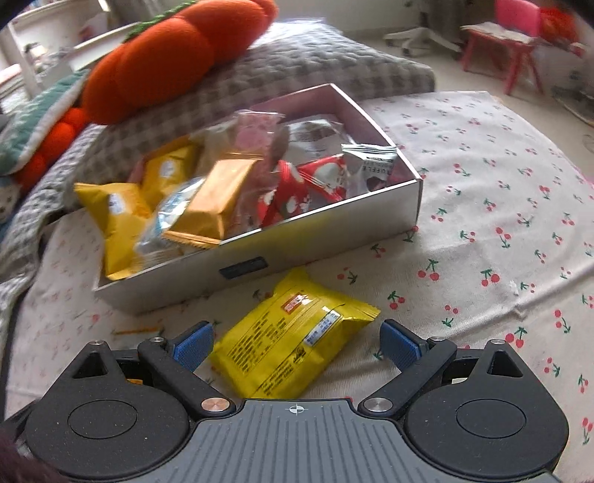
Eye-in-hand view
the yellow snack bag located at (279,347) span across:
0.052 metres
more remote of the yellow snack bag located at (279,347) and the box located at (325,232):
the box
